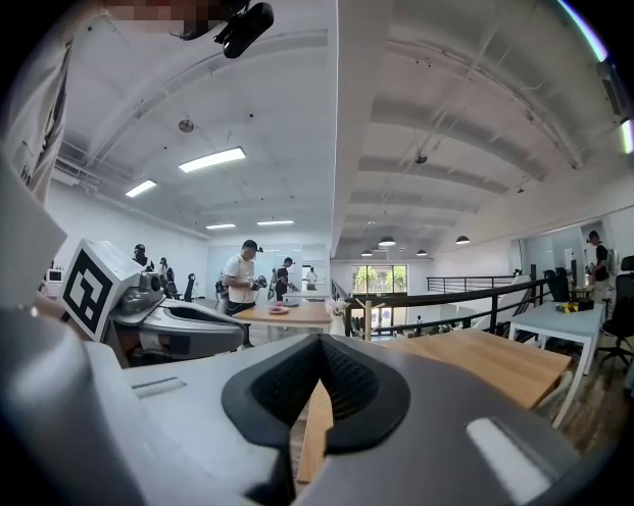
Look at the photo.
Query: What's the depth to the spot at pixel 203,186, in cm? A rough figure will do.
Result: 390 cm
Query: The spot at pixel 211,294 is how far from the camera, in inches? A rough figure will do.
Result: 219 in
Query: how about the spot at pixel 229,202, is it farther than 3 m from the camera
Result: yes
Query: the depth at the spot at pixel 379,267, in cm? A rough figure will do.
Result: 683 cm
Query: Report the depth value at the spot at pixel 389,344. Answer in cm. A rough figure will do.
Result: 83 cm
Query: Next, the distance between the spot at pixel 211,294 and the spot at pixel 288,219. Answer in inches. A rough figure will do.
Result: 175 in
